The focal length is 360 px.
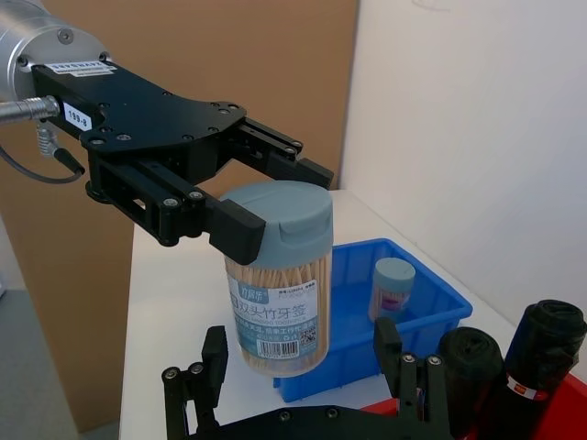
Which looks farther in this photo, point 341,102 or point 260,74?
point 341,102

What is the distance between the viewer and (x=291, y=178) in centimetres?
17.5

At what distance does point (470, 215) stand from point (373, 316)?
0.22 metres

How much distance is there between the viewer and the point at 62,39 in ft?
0.59

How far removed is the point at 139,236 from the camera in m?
0.64

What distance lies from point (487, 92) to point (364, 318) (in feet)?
1.15

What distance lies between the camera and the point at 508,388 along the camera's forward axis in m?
0.30

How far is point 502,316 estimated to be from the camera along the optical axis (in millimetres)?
507

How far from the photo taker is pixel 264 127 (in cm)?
19.0

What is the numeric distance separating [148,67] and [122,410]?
1.908ft

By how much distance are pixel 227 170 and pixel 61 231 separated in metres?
0.35

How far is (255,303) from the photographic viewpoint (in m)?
0.15

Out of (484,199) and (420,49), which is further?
(420,49)

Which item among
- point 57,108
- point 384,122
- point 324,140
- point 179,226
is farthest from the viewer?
point 324,140

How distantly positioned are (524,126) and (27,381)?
144.2cm

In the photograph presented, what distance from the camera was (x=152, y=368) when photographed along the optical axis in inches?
15.53

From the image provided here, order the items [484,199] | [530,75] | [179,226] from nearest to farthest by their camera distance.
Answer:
[179,226] → [530,75] → [484,199]

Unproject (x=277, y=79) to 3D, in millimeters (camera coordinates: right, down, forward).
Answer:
(-30, -293, 748)

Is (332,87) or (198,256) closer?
(198,256)

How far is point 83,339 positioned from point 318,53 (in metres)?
0.84

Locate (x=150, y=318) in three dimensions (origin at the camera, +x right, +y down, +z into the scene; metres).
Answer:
(-0.181, 0.126, 0.462)

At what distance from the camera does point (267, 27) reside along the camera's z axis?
696 mm

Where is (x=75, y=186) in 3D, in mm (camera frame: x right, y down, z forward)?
(-415, -65, 689)
